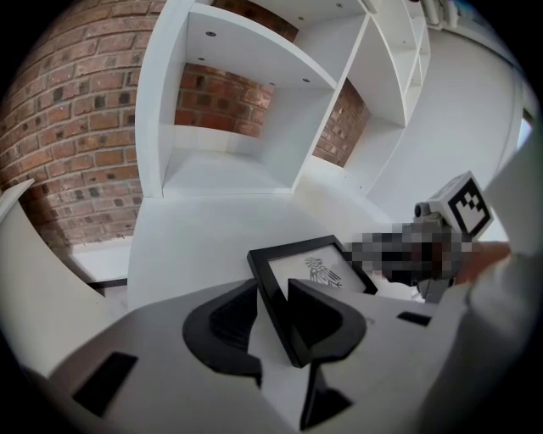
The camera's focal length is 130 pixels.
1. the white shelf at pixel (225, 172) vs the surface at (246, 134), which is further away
surface at (246, 134)
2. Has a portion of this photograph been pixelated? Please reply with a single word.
Yes
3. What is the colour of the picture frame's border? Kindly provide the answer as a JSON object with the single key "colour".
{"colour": "black"}
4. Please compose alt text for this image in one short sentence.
A wide-angle view past gripper fingers shows a framed drawing on a white surface, near white shelving and a brick wall.
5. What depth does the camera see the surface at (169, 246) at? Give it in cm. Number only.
11.3
